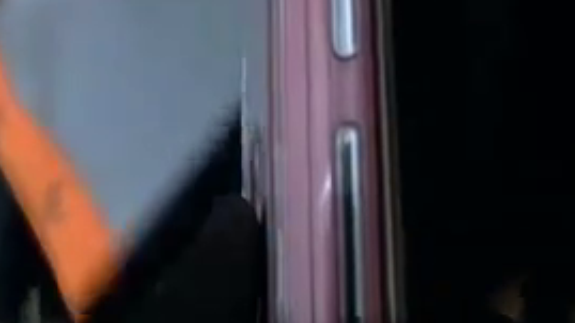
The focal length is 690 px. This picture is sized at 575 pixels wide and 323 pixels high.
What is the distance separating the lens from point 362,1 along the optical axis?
75 mm

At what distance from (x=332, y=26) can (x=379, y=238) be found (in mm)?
22

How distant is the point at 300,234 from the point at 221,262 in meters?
0.013

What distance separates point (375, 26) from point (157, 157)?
0.190 meters

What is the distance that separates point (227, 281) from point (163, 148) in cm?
18.6

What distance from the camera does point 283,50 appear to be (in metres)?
0.075

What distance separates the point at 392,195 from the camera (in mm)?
73

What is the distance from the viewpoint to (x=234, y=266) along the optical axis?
0.257 feet

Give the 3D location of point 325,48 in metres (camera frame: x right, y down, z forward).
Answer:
(0.004, -0.012, 0.074)

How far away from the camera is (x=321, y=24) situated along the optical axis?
7.4 centimetres

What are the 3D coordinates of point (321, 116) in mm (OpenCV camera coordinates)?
(3, -5, 73)

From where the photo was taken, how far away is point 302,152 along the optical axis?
7.3 cm

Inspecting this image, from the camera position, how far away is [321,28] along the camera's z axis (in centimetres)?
7.4

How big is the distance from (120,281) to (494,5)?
0.552ft

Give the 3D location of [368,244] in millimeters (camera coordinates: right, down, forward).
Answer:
(8, 8, 71)

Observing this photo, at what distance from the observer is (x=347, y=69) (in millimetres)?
73

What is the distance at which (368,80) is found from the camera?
0.241ft
